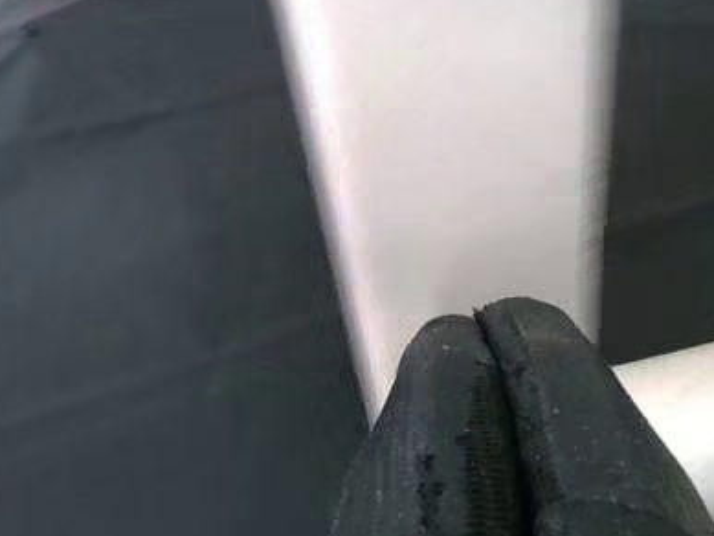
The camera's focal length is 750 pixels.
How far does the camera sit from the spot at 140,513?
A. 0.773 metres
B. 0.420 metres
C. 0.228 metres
C
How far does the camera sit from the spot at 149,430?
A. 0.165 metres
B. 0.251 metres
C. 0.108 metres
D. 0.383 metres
B
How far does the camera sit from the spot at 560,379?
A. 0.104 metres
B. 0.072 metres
B
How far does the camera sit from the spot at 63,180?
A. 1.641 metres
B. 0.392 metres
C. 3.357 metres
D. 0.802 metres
B
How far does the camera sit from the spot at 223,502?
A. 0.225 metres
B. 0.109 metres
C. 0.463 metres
A
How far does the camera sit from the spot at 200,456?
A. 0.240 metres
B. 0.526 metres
A
